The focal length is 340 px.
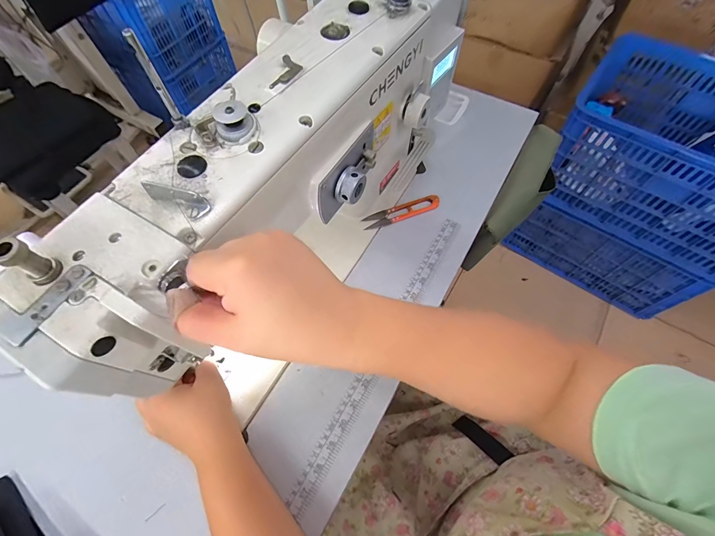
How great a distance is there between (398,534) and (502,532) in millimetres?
310

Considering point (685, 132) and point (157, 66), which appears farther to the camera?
point (157, 66)

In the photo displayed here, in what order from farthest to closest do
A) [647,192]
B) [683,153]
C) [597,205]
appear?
[597,205]
[647,192]
[683,153]

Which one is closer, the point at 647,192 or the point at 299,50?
the point at 299,50

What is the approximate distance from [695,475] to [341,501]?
1.564ft

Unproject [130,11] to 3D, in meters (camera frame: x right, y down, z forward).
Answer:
(-0.798, -0.904, 1.196)

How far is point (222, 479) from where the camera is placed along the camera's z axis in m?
0.309

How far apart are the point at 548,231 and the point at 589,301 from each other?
32.7 centimetres

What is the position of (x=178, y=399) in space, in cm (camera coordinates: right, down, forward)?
(-17.3, 12.7, 32.9)

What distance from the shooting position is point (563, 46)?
1136 mm

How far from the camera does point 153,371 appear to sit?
0.889 ft

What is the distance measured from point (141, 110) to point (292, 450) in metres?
1.669

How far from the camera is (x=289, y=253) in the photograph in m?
0.202

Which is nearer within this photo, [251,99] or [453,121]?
[251,99]

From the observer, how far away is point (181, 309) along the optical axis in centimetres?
19.6

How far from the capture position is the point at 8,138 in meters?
1.091

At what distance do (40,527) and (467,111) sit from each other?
2.528ft

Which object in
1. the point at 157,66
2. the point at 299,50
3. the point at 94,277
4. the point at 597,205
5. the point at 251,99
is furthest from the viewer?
the point at 157,66

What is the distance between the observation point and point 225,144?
261 millimetres

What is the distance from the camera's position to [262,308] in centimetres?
18.7

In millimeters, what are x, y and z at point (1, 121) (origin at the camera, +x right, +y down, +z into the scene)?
(-1147, -471, 1094)

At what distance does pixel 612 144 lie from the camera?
2.828 feet

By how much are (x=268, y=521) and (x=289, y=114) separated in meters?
0.352
